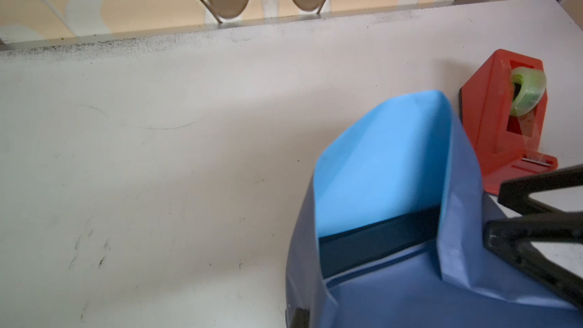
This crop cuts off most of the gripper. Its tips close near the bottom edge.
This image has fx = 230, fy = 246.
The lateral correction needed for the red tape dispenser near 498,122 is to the right.
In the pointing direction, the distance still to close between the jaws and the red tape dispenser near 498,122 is 0.197 meters.
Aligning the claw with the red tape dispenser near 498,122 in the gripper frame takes 0.213 meters to the right and 0.039 meters up.
